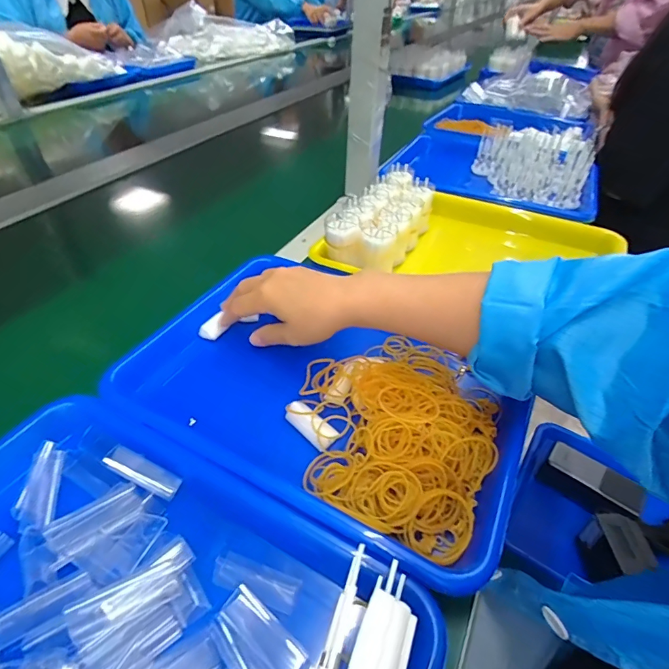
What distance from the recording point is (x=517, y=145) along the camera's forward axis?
0.836m

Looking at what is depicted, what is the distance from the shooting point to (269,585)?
0.263 metres

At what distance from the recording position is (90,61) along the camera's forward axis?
115.1cm

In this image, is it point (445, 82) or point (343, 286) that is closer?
point (343, 286)

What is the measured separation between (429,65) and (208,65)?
2.605ft

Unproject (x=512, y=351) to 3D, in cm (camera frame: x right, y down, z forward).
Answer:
(12.2, 1.1, 28.7)

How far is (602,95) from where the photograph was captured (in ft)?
3.487

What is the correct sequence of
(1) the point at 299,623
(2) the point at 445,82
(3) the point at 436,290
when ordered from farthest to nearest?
(2) the point at 445,82 → (3) the point at 436,290 → (1) the point at 299,623

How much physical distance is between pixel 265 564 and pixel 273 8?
2479 millimetres

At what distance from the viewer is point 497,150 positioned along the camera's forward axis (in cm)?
75.9

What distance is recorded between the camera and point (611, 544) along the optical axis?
0.506m

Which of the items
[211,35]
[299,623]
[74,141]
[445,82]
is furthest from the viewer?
[211,35]

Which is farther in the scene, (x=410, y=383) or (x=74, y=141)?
(x=74, y=141)

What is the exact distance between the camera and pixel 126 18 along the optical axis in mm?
1525

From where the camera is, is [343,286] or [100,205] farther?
[100,205]

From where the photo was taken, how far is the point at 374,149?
2.122 feet

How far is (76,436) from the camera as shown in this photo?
328mm

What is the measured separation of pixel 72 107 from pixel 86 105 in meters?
0.045

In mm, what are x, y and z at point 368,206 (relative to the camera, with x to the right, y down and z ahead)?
(39, -149, 490)

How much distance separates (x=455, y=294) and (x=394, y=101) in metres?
1.305

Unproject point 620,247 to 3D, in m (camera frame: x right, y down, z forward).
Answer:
(0.363, -0.110, 0.533)

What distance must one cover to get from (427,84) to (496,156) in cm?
70.2

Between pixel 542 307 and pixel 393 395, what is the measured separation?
0.129 metres
